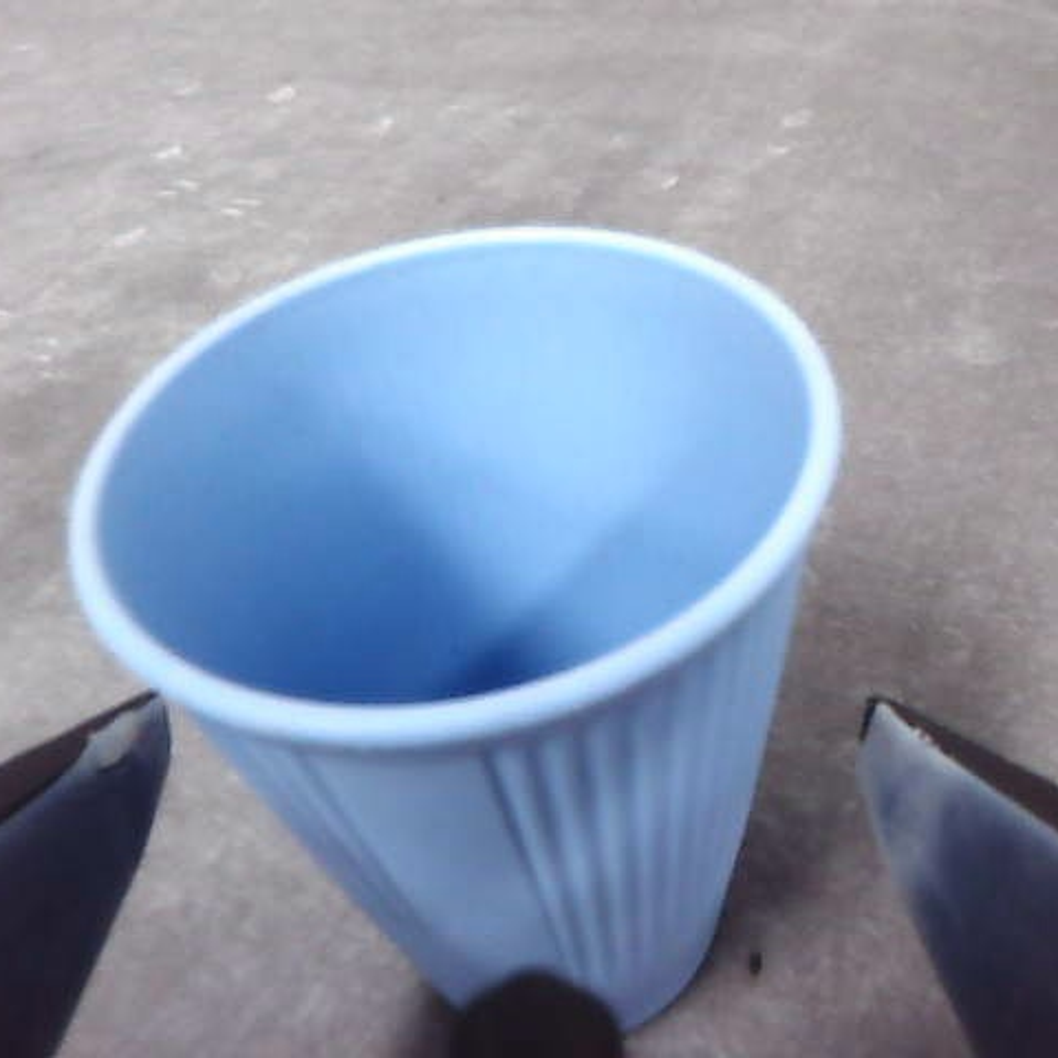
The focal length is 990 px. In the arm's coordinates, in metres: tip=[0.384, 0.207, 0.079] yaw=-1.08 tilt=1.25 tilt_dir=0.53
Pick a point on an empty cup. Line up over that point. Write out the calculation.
Empty cup: pixel (479, 598)
Spot straight below the gripper: (553, 943)
Offset right in the image ≈ -0.008 m
Offset up in the image ≈ 0.035 m
Image right, in the arm's axes = (cos(yaw), sin(yaw)) = (cos(-1.08), sin(-1.08)) = (0.471, -0.882)
Image up, in the arm's axes = (-sin(yaw), cos(yaw)) = (0.882, 0.471)
Move = offset right × image right + offset up × image up = -0.008 × (0.471, -0.882) + 0.035 × (0.882, 0.471) = (0.027, 0.024) m
Goal = tip + move = (0.384, 0.207) + (0.027, 0.024) = (0.411, 0.231) m
Length of the move = √(0.027² + 0.024²) = 0.036 m
Already lined up (within 0.02 m)? 0.036 ≥ 0.02, so no
